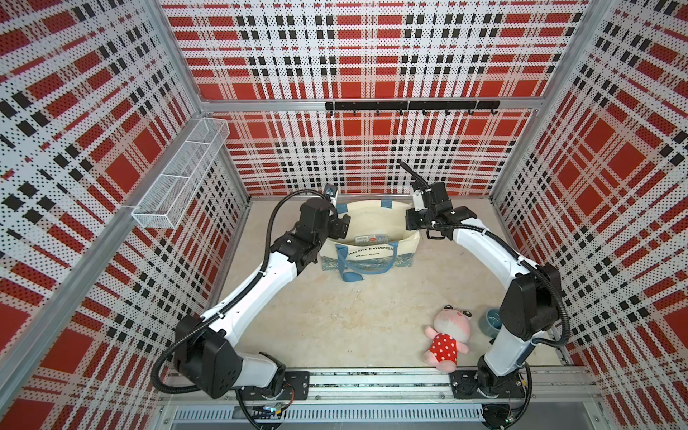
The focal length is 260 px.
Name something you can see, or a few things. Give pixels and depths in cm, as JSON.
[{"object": "pink plush toy red dress", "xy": [450, 332], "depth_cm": 78.6}]
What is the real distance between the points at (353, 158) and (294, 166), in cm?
25.9
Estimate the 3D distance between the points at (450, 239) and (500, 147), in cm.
65.8
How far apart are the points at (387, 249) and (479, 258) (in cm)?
35.1
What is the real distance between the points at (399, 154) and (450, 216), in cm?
56.7
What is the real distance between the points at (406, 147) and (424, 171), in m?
0.168
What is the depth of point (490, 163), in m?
1.149
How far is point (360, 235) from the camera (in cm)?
100.6
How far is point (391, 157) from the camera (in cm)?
113.4
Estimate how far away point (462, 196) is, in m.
1.268
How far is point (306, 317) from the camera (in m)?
0.890
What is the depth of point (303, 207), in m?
0.573
